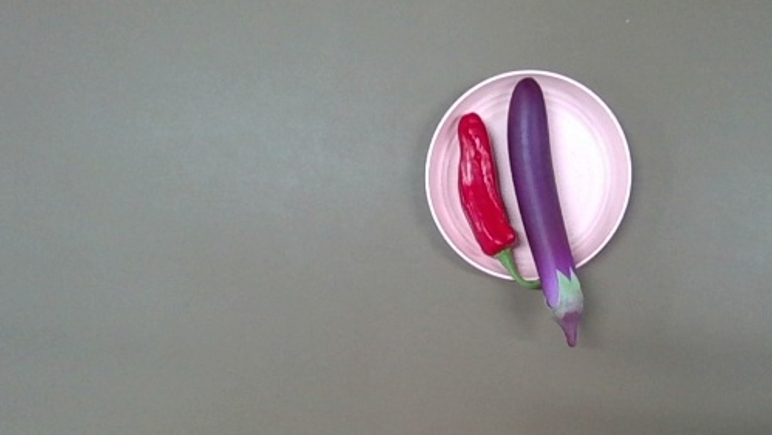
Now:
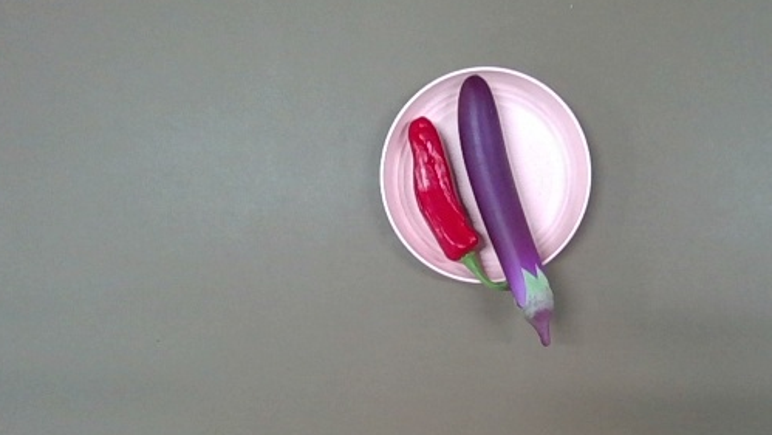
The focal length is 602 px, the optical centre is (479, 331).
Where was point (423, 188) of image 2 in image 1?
[467, 181]
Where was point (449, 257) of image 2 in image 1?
[485, 252]
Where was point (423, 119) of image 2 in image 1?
[473, 115]
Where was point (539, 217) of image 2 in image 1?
[576, 221]
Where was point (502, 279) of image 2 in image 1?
[534, 278]
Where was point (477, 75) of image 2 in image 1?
[531, 77]
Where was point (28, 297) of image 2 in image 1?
[62, 250]
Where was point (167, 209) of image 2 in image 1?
[211, 177]
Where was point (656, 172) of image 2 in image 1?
[692, 190]
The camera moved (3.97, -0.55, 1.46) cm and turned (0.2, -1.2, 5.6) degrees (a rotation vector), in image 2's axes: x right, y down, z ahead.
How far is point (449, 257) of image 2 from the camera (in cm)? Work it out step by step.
Match in image 1: (485, 252)
Lens distortion: small
Corrected for the turn = (485, 252) rotated by (-0.2, 1.2, -5.6) degrees = (490, 253)
Shift in x = 490 − 449 = 41 px
Pixels from centre = 490 − 479 = 11 px
Depth = (focal length × move right − pixels from centre × move ahead) ÷ shift = (602 × 3.97 − 11 × 1.46) ÷ 41 = (2389.94 − 16.06) ÷ 41 = 2373.88 ÷ 41 = 57.9 cm
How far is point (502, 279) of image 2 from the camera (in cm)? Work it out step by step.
Match in image 1: (534, 278)
Lens distortion: small
Corrected for the turn = (534, 278) rotated by (-0.2, 1.2, -5.6) degrees = (541, 274)
Shift in x = 541 − 502 = 39 px
Pixels from centre = 541 − 479 = 62 px
Depth = (focal length × move right − pixels from centre × move ahead) ÷ shift = (602 × 3.97 − 62 × 1.46) ÷ 39 = (2389.94 − 90.52) ÷ 39 = 2299.42 ÷ 39 = 59.0 cm
